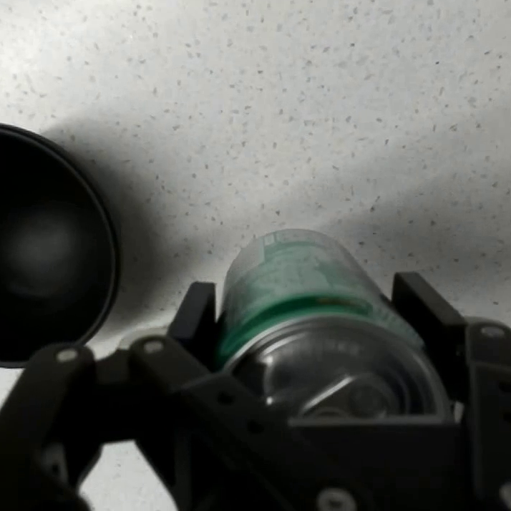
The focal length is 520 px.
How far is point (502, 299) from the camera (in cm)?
28.9
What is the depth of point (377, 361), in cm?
12.1
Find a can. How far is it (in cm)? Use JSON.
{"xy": [320, 347], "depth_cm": 12.1}
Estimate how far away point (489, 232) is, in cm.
28.0
